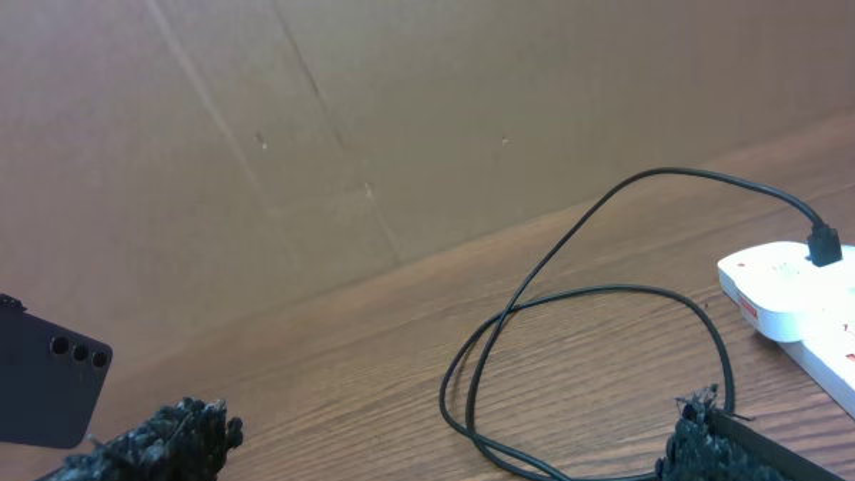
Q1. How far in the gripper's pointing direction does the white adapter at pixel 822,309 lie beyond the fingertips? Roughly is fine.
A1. Around 6 inches to go.

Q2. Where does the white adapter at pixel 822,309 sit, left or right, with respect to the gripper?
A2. Looks like right.

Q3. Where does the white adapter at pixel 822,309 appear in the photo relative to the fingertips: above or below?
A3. The white adapter at pixel 822,309 appears above the fingertips in the photo.

